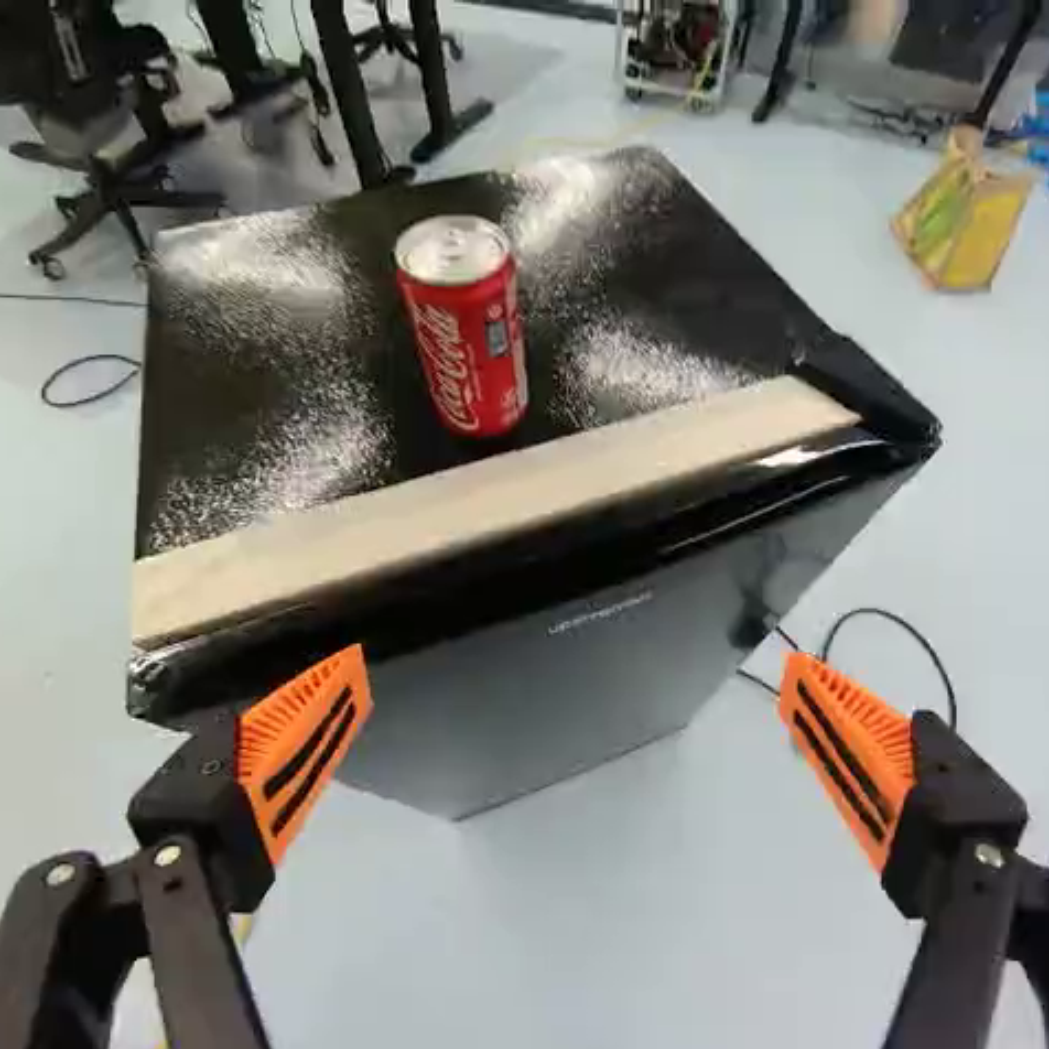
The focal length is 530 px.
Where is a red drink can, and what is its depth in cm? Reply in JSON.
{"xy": [470, 342], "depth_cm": 26.7}
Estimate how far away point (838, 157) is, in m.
2.239
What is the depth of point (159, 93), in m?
2.050
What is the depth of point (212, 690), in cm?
27.0
